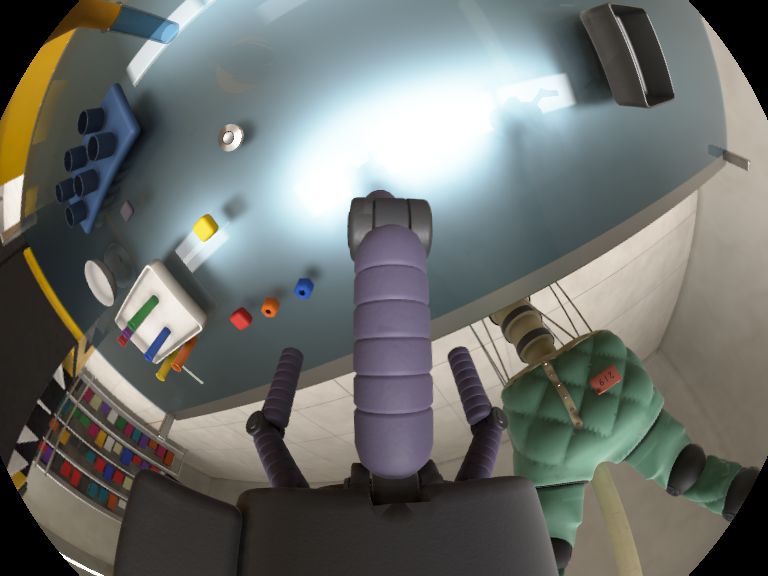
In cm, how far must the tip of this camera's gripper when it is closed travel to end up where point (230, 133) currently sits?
22.5

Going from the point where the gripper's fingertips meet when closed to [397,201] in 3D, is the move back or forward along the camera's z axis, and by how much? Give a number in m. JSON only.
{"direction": "back", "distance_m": 0.083}

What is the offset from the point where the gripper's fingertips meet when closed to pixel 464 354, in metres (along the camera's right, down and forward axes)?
(0.050, 0.023, 0.008)

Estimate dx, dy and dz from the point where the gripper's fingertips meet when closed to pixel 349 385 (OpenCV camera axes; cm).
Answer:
(-24.8, 69.6, 160.8)

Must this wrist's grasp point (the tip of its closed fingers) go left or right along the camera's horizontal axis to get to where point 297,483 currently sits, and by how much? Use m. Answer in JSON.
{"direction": "left", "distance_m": 0.027}

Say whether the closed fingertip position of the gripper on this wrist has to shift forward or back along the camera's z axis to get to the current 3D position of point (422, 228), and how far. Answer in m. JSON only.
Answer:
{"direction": "back", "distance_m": 0.084}

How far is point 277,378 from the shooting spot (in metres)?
0.119

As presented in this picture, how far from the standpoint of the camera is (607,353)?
1.232 feet

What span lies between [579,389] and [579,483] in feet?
0.710

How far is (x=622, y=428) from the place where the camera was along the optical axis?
262 mm

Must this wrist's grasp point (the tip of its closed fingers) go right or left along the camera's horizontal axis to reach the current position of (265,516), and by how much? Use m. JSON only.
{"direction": "left", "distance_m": 0.017}

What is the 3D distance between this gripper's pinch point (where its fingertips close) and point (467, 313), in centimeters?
24.9

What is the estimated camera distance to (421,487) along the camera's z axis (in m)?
0.034

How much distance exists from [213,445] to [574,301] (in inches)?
185.87

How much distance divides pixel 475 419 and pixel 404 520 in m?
0.097

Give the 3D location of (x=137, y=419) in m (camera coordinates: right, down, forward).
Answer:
(-4.583, 2.445, 2.604)

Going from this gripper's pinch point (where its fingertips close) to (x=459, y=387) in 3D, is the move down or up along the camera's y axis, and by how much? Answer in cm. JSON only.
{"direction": "down", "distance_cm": 3.8}

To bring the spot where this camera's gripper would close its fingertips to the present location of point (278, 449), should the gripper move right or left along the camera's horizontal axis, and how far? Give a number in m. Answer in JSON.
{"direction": "left", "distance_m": 0.040}

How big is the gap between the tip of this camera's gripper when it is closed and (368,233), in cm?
8.8

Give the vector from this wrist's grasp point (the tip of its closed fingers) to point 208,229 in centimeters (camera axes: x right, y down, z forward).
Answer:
(-18.1, -7.7, 8.6)
